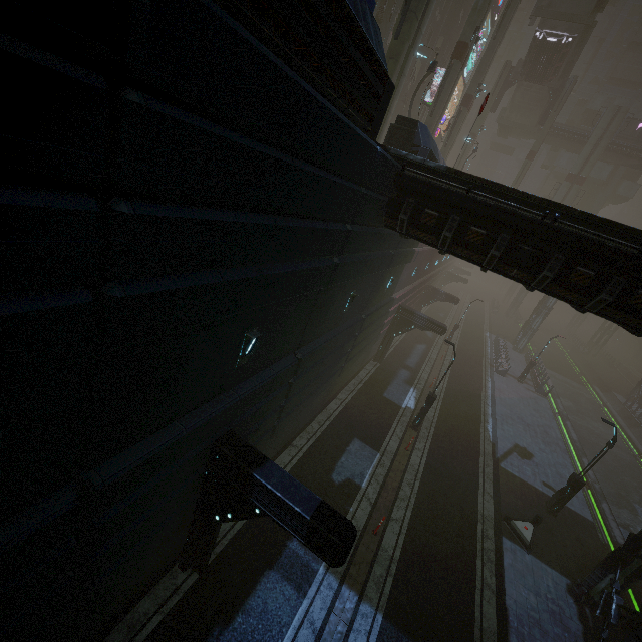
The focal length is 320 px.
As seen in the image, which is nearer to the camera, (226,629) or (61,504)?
(61,504)

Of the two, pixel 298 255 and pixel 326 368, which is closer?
pixel 298 255

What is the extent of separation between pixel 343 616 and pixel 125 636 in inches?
225

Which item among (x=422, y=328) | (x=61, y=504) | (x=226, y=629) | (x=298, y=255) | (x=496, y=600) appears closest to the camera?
(x=61, y=504)

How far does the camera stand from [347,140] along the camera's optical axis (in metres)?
6.02

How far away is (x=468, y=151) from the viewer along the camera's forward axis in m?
42.7

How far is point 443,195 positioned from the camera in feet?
28.4

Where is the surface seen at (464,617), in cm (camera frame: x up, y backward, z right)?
(-975, -1056, 474)

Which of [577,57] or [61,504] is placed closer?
[61,504]

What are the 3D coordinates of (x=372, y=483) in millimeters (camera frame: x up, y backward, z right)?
(-7160, -14188, 2283)

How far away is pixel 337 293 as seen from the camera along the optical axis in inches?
412

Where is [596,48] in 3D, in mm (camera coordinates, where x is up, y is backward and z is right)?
(43138, -50844, 43614)

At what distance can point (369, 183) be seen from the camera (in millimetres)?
7934

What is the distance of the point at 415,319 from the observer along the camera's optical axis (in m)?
22.5

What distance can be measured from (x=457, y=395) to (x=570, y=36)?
126 feet

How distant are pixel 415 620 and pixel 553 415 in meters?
27.1

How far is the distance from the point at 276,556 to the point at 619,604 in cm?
1151

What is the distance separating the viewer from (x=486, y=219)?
27.9 ft

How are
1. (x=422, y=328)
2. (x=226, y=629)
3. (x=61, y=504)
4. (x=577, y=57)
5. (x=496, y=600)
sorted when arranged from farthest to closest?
(x=577, y=57) > (x=422, y=328) > (x=496, y=600) > (x=226, y=629) > (x=61, y=504)

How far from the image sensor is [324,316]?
1046 cm

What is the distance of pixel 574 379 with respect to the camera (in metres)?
42.6

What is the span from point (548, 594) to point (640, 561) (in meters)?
3.41

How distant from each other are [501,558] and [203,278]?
1605cm
